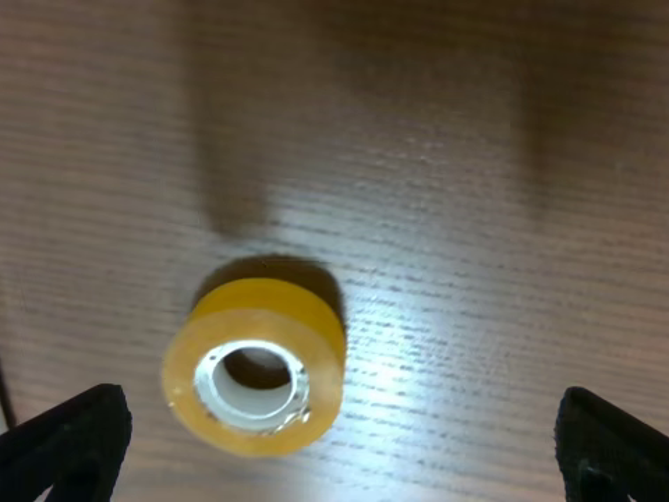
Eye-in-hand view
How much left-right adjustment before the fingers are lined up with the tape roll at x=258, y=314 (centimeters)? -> left: 2.0 cm
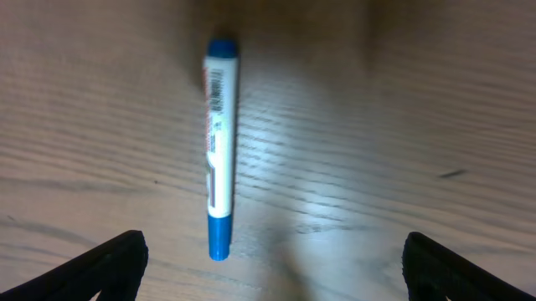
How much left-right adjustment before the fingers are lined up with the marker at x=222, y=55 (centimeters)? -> left: 2.1 cm
